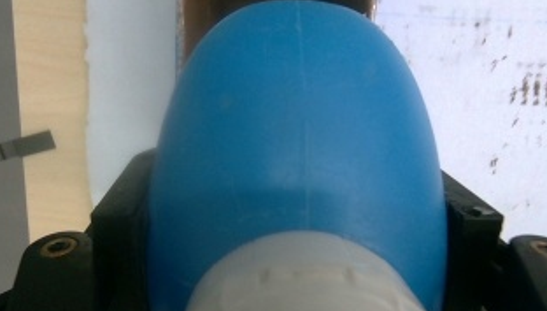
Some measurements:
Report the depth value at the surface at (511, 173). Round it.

Around 41 centimetres

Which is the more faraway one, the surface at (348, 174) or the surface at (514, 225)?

The surface at (514, 225)

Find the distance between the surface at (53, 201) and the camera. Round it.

Around 41 centimetres

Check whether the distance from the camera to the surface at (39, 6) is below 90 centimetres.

Yes

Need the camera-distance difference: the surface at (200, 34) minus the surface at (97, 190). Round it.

Around -16 centimetres

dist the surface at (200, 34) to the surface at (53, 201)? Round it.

Around 29 centimetres

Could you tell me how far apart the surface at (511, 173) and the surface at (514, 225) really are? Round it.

Around 6 centimetres

